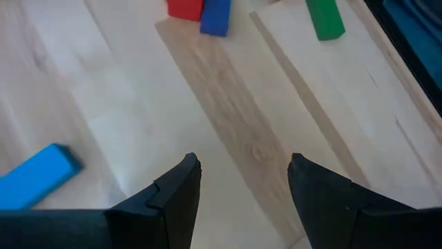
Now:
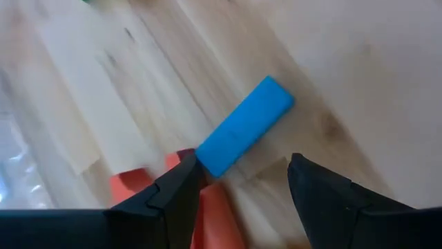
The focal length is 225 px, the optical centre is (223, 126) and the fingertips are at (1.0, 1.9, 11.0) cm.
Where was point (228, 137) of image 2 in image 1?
out of view
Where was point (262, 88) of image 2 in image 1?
[42, 156]
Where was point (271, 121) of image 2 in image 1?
[46, 187]
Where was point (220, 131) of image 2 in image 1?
out of view
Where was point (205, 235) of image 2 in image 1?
out of view
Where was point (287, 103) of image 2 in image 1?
[69, 171]
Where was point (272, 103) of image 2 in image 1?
[51, 170]
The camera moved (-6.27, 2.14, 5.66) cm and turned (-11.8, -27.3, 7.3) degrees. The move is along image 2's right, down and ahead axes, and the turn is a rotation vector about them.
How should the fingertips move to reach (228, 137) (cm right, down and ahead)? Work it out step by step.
In image 1: out of view, so can't triangulate
Depth ≈ 15.1 cm
Right of the camera = (x - centre x) × depth / focal length = (228 - 223) × 15.1 / 225 = 0.3 cm
Down from the camera = (y - centre y) × depth / focal length = (137 - 126) × 15.1 / 225 = 0.7 cm
From the fingertips = (right, down, depth) - fingertips = (0.3, 0.7, 15.1) - (1.0, 1.9, 11.0) = (-0.7, -1.2, 4.1) cm
If I closed now, would that point be between the fingertips? no
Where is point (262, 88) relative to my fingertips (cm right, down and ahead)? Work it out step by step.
In image 1: (42, 156)
Lens distortion: small
Without the rotation = (42, 156) rotated by (11.8, 27.3, -7.3) degrees = (179, 119)
Disparity in x = 179 - 262 = -83 px
Pixels from centre = 179 - 223 = -44 px
Depth = (focal length × move right - pixels from centre × move ahead) / disparity = (225 × (-6.27) - (-44) × 5.66) / (-83) = (-1410.75 - (-249.04)) / (-83) = -1161.71 / (-83) = 14.0 cm
Right of the camera = (x - centre x) × depth / focal length = (262 - 223) × 14.0 / 225 = 2.4 cm
Down from the camera = (y - centre y) × depth / focal length = (88 - 126) × 14.0 / 225 = -2.4 cm
From the fingertips = (right, down, depth) - fingertips = (2.4, -2.4, 14.0) - (1.0, 1.9, 11.0) = (1.4, -4.3, 3.0) cm
If I closed now, would that point be between the fingertips? no
